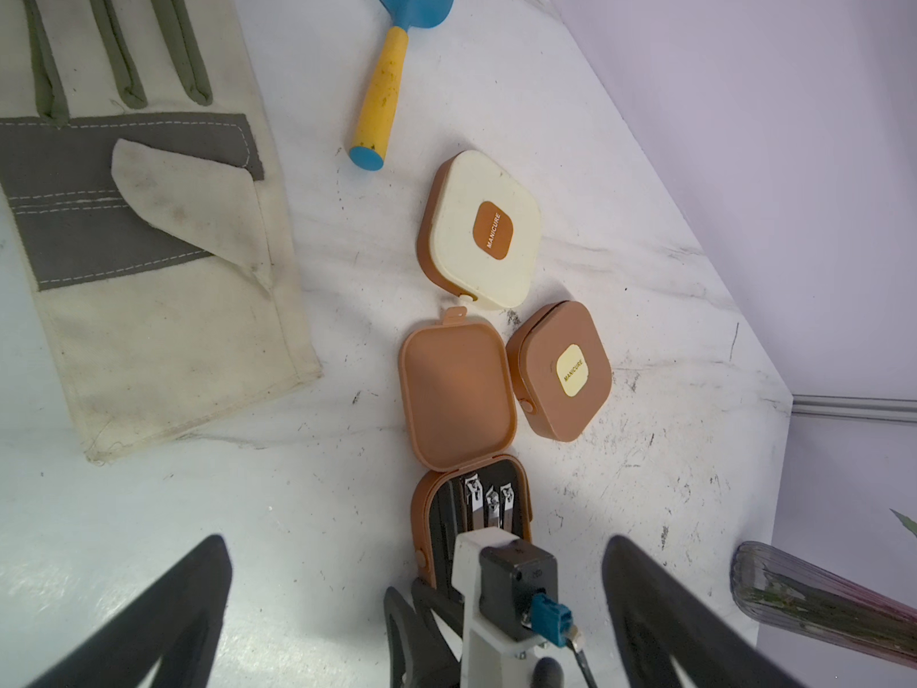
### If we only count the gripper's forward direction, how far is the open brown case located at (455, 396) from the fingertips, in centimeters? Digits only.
20.5

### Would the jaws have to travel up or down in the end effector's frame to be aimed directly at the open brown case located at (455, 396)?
down

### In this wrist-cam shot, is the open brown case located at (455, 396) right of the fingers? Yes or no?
Yes.

